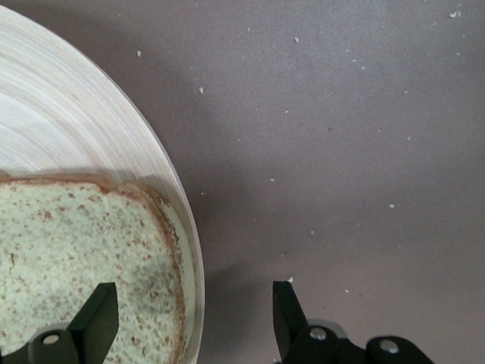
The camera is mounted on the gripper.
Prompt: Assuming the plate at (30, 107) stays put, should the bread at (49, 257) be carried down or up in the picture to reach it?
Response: up

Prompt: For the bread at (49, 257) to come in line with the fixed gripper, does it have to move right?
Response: yes

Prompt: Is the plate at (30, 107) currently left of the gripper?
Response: yes

